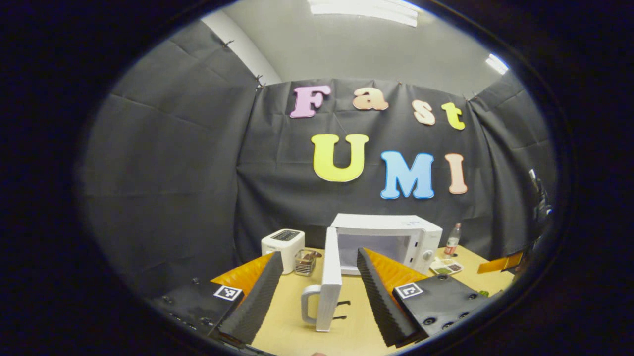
Input: what depth is the white toaster at (282,243) at
Reply in plain English.
Output: About 56.4 centimeters.
Input: How much distance separates the camera from the door at (331,276)? Reply in plain English.
Output: It's about 22.7 centimeters away.
Input: Say the depth of point (239,167). Reply in plain English.
Output: It's roughly 98.0 centimeters from the lens.
Input: Find the distance between point (391,203) and the camera. Reply in plain English.
Output: I'd estimate 85.3 centimeters.
